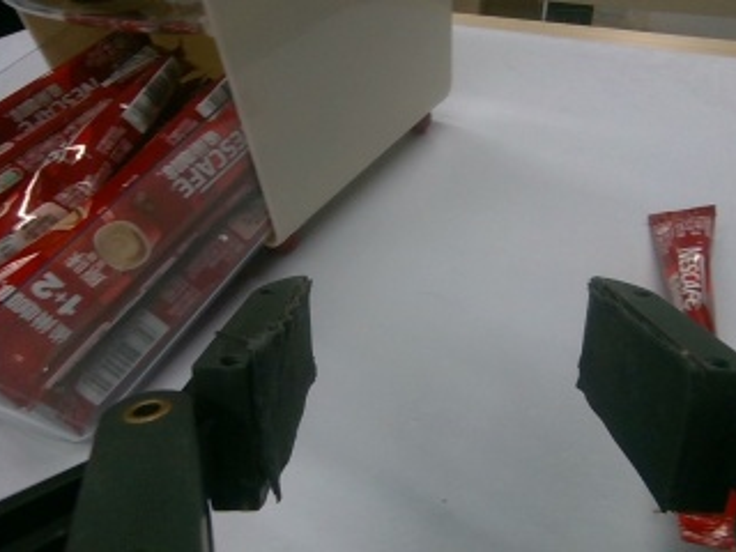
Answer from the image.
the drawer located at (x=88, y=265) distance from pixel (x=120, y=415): 103 mm
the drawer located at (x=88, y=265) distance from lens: 154 mm
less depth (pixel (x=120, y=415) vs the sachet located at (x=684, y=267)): Pixel (x=120, y=415)
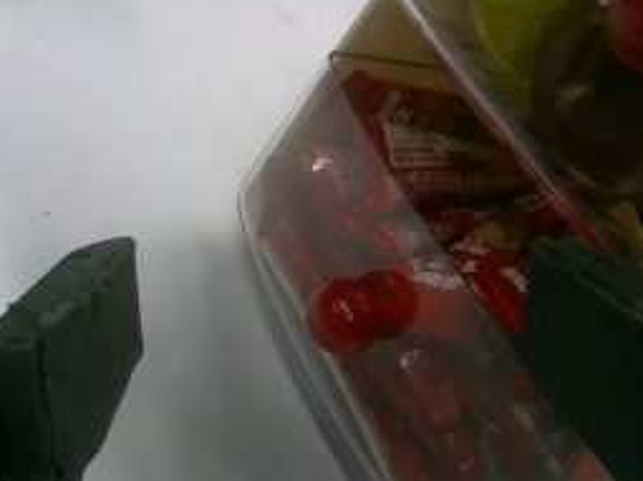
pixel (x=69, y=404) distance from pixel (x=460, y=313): 88 mm
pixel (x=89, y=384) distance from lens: 74 mm
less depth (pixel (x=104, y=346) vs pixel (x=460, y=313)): Pixel (x=104, y=346)
